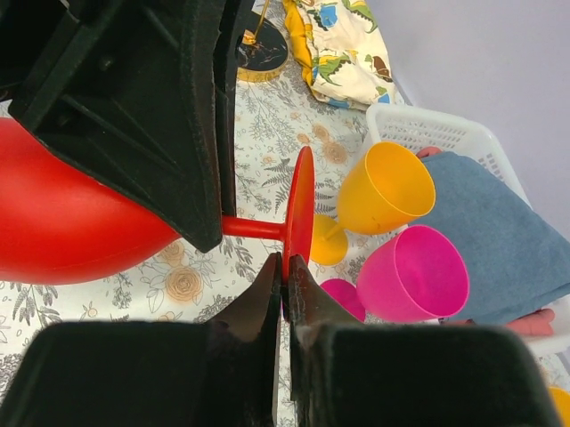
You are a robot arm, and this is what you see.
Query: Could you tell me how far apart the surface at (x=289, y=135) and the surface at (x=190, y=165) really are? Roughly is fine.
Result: 42 cm.
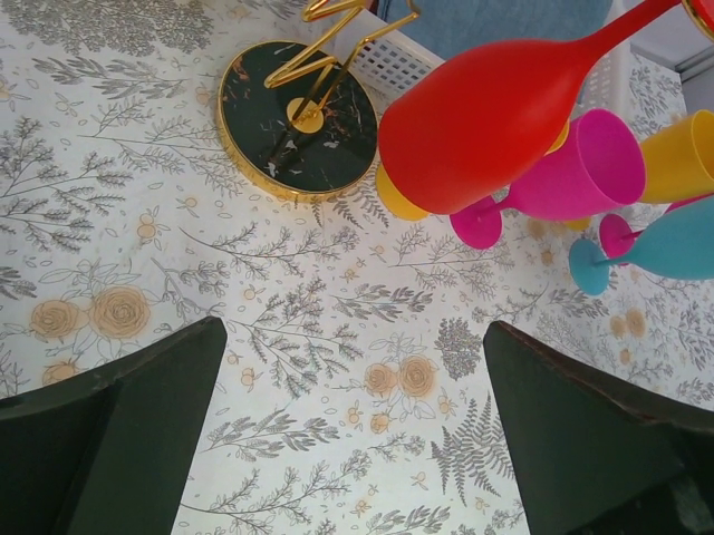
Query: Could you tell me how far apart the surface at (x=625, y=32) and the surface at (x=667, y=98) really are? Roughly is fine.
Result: 74 cm.
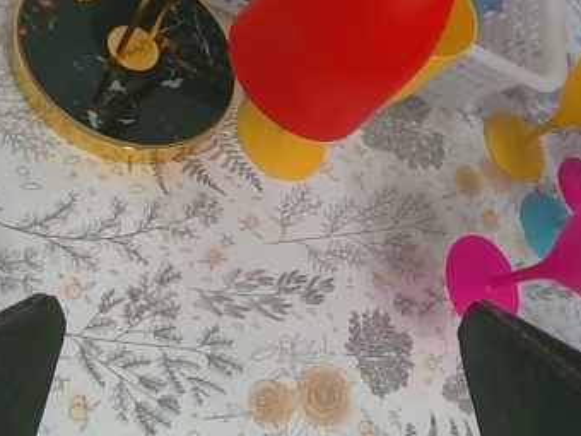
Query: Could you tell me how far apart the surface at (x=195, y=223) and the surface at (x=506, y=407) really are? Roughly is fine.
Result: 34 cm.
